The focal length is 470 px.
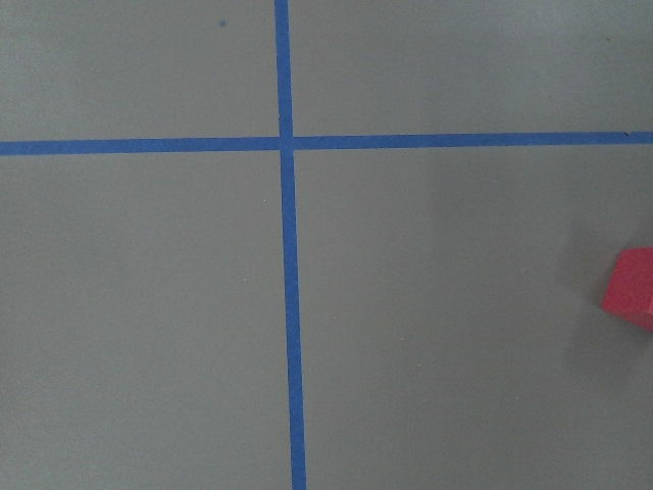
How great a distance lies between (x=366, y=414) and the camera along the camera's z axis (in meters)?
0.35

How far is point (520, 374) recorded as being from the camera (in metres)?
0.36

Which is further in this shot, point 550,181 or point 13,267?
point 550,181

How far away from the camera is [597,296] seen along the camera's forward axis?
366 millimetres

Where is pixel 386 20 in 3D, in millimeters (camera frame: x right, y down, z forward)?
(46, -175, 366)

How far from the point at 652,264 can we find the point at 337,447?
10.22 inches

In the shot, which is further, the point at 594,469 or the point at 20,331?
the point at 594,469

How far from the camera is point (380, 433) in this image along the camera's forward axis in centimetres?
34.7

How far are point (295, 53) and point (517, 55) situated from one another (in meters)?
0.17

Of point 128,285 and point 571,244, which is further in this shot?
point 571,244

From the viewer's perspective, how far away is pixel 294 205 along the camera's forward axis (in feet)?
1.15

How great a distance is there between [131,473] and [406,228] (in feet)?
0.87

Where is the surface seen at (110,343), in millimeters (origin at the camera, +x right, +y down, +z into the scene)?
(-153, 69, 336)

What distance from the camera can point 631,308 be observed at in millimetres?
336

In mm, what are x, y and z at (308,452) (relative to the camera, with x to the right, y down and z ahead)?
(-13, 149, 343)

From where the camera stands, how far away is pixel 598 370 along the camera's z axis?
1.190 ft

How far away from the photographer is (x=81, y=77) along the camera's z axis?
0.35 meters

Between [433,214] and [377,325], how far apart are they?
9.3 cm

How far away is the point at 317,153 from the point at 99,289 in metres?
0.19

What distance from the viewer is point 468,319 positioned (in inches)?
14.05

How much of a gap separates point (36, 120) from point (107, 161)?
59 millimetres
